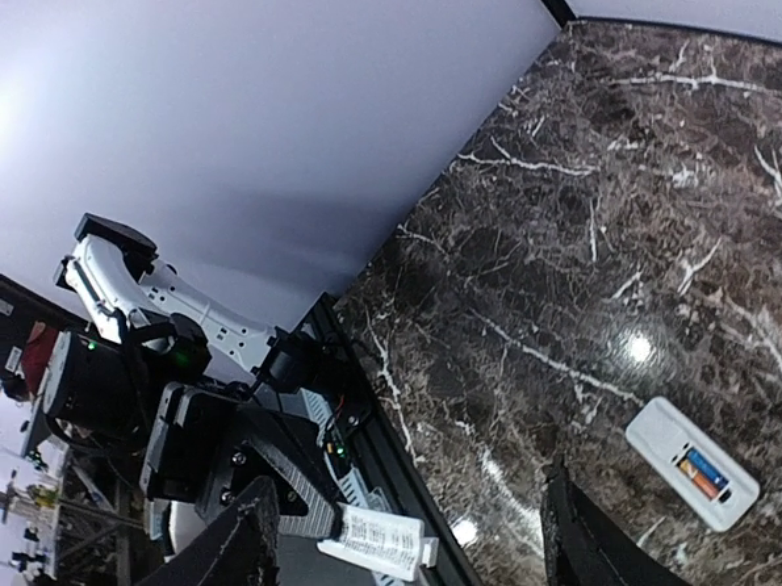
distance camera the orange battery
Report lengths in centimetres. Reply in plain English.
29.0 centimeters.
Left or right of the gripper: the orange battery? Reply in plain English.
Going by the photo, right.
